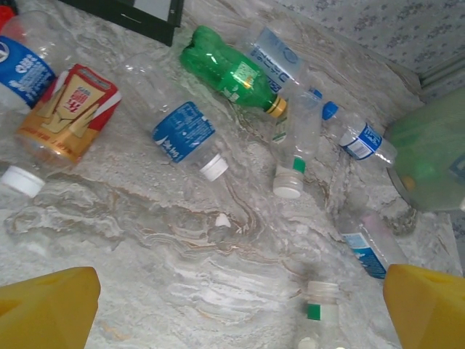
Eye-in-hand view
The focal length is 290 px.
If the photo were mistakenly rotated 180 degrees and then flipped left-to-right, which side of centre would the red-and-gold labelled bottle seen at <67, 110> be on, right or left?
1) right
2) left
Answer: 2
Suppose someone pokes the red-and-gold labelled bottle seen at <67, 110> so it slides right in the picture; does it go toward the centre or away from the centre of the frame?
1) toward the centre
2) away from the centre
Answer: 1
